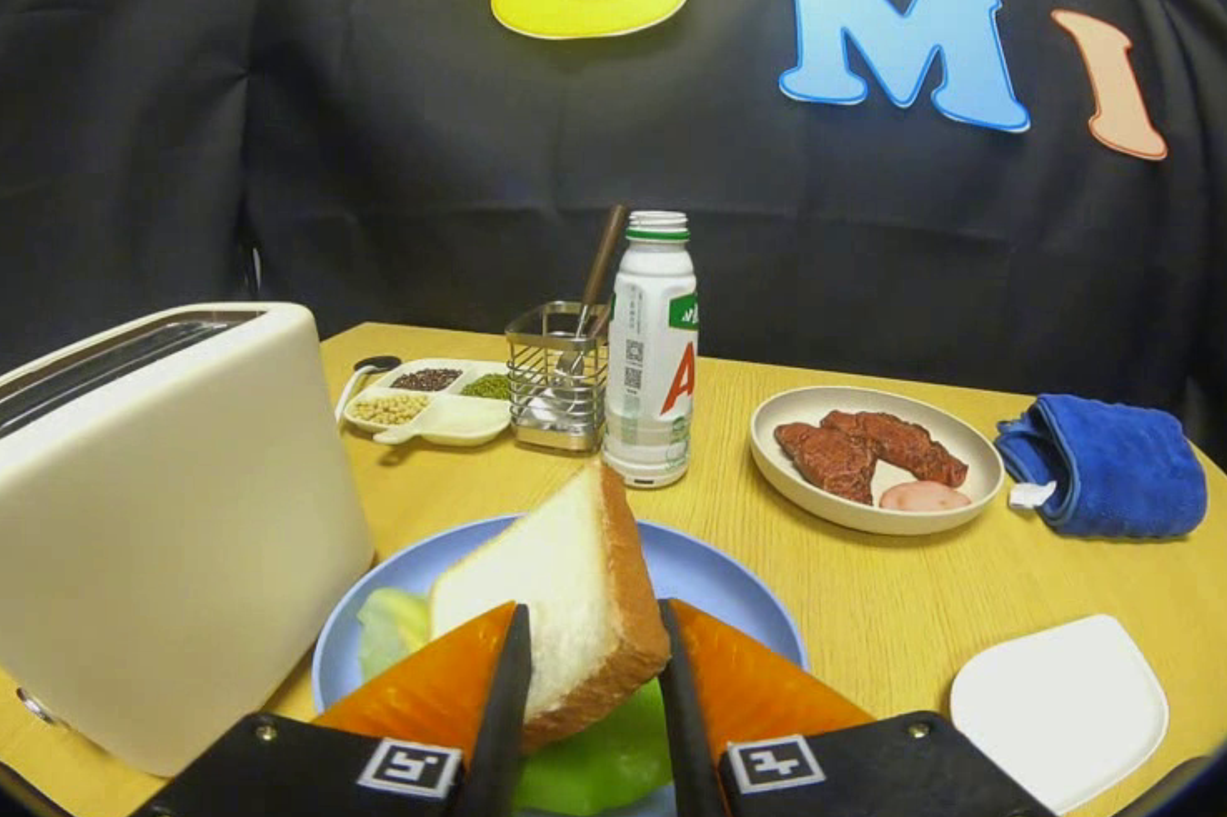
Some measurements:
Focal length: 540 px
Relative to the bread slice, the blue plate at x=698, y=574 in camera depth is farther.
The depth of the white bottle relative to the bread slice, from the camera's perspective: farther.
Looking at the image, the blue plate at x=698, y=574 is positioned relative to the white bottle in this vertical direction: down.
